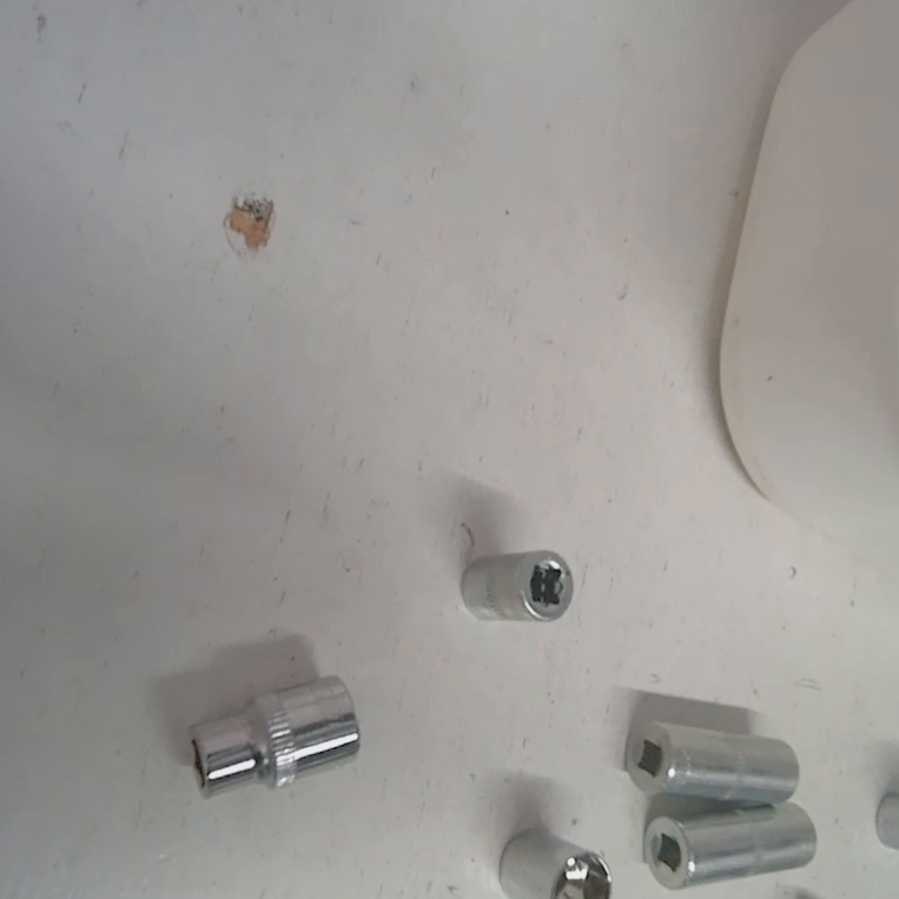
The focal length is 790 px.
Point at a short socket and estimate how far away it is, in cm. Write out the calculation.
Location: (511, 586)
Endpoints: (461, 586), (575, 586)
Size in the image = 575 − 461 = 114 px
Physical size ≈ 2.5 cm
Depth = focal length × physical size / size in the image = 790 × 2.5 / 114 = 17.3 cm
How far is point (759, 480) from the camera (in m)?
0.22
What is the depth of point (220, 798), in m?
0.16
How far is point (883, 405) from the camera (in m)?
0.17
